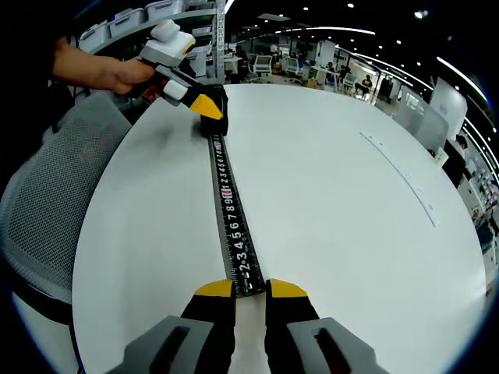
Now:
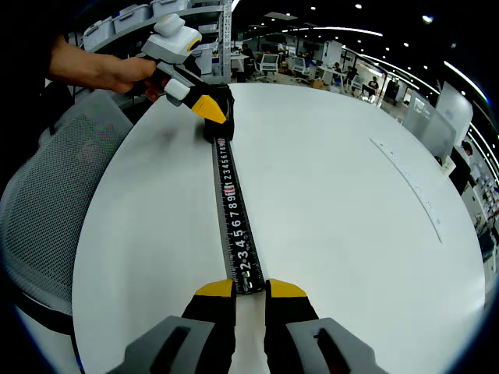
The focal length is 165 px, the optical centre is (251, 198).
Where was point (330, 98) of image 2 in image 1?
[324, 97]
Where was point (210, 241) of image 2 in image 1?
[208, 227]
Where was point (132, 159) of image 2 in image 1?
[131, 156]
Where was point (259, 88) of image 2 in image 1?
[253, 89]
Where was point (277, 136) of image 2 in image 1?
[271, 132]
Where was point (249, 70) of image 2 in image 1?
[243, 72]
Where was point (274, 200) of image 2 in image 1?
[268, 189]
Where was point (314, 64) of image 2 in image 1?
[307, 64]
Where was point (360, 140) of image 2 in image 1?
[352, 135]
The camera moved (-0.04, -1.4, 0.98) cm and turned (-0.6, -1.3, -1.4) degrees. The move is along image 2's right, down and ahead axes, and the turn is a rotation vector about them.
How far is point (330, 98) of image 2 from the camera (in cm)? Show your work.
In image 1: (324, 97)
Lens distortion: too large to triangulate
Depth ~ 50.7 cm
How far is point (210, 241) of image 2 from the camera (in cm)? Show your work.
In image 1: (208, 227)
Lens distortion: small
Without the rotation = (208, 227) rotated by (0.6, 1.3, 1.4) degrees = (211, 224)
Parallax in y = 224 - 241 = -17 px
Pixels from centre = 224 - 198 = 26 px
Depth = (focal length * move down - pixels from centre * move ahead) / parallax = (165 * (-1.4) - 26 * 0.98) / (-17) = (-231 - 25.48) / (-17) = -256.48 / (-17) = 15.1 cm
